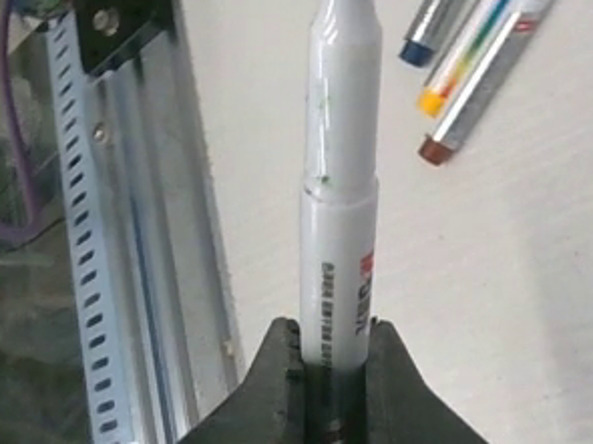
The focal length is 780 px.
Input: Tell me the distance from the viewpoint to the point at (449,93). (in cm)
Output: 24.6
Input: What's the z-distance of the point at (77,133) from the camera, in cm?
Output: 43.0
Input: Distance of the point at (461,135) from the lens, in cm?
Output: 24.7
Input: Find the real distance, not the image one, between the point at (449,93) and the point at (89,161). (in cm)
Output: 23.3
